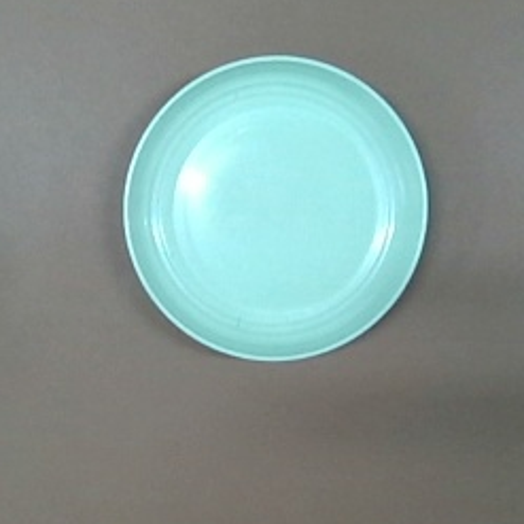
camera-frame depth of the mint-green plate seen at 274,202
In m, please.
About 0.556m
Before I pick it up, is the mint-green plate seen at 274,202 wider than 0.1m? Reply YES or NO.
YES
